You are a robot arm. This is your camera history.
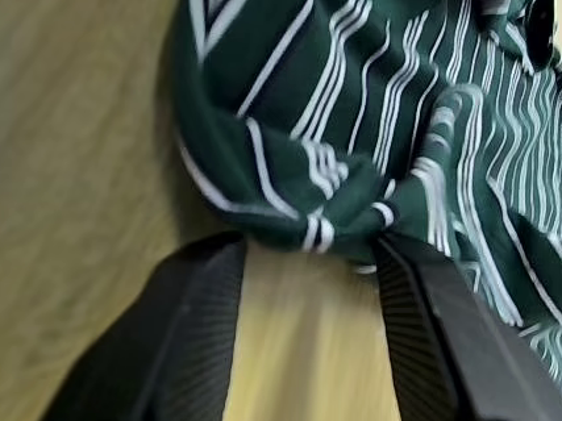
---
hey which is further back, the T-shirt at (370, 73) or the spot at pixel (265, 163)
The T-shirt at (370, 73).
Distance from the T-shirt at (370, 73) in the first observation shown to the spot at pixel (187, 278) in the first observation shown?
95 mm.
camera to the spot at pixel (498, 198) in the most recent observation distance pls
187 mm.
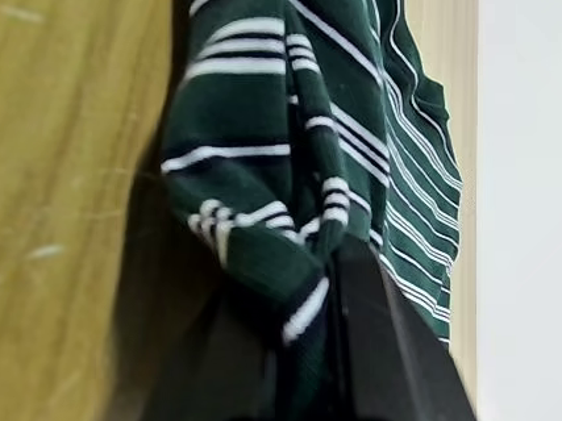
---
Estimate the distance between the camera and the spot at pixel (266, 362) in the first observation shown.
114 mm.
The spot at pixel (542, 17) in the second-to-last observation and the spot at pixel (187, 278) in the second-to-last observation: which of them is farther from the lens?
The spot at pixel (542, 17) in the second-to-last observation.
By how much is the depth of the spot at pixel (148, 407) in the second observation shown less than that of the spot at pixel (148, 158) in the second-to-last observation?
30 mm.
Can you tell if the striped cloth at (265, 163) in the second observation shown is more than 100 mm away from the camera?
No.
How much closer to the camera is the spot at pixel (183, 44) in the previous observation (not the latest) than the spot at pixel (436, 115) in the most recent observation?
204 mm.
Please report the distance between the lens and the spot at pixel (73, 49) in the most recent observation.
79 mm.
